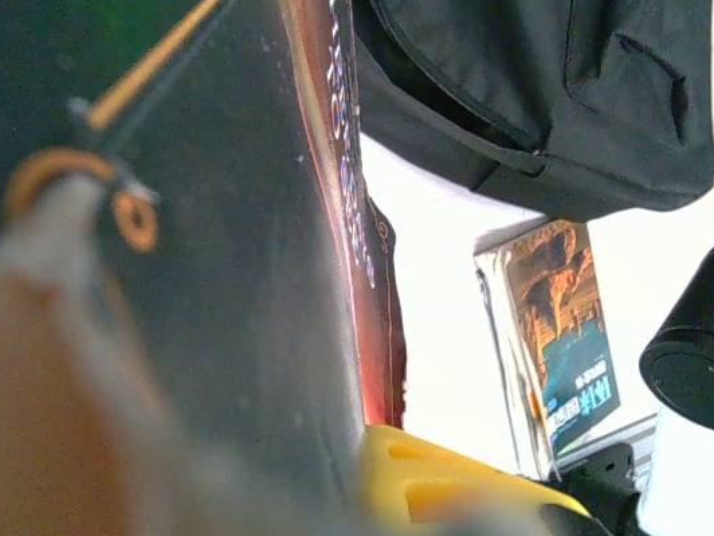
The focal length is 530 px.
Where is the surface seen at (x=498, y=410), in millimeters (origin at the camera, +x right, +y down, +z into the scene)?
(130, 131, 497)

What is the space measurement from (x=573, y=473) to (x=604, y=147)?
0.335 meters

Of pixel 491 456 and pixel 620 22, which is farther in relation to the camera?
pixel 491 456

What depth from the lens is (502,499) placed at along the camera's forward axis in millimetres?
67

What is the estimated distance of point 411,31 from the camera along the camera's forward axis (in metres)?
0.335

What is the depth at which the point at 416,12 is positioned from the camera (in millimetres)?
331

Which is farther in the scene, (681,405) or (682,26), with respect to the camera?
(682,26)

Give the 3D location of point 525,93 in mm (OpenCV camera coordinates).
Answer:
(112, -117, 356)

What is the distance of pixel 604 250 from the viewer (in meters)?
0.584

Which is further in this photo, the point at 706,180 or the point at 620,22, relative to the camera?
the point at 706,180

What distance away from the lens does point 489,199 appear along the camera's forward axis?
1.588 feet

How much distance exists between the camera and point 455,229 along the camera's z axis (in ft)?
1.528

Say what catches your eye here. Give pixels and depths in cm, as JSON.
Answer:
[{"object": "bag", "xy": [544, 55], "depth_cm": 34.9}]

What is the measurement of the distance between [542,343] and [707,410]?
0.235 meters

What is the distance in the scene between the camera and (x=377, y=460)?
0.253 ft

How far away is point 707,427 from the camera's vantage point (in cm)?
29.1

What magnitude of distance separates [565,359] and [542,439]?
0.082 metres

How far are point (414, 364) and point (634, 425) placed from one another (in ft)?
1.090
